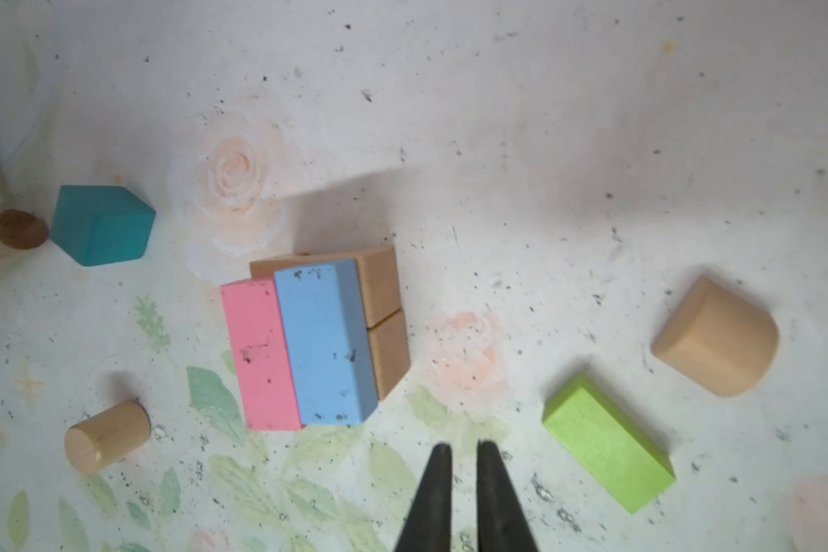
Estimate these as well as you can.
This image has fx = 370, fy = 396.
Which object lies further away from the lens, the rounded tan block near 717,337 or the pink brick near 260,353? the pink brick
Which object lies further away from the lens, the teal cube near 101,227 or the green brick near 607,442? the teal cube
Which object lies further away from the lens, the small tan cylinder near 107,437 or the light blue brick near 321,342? the small tan cylinder
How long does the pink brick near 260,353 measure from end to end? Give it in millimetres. 60 mm
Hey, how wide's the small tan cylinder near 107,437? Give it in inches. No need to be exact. 1 in
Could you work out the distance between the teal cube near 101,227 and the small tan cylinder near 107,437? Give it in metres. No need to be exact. 0.12 m
